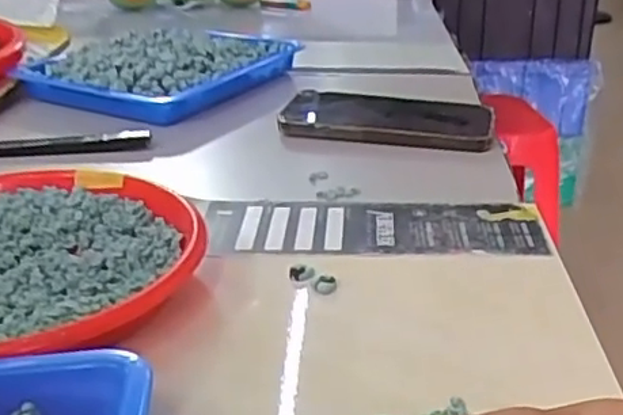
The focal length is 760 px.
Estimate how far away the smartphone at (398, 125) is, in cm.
60.4
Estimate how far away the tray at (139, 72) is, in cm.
67.5
